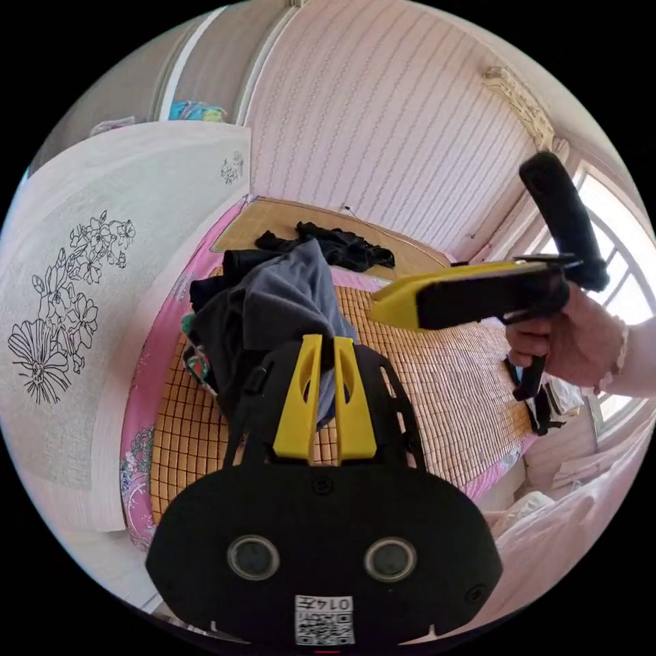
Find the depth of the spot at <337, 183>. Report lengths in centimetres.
138.1cm

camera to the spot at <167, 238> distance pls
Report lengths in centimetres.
46.0cm

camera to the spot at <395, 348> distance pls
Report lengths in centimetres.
73.1cm

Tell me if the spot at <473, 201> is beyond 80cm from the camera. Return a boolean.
True

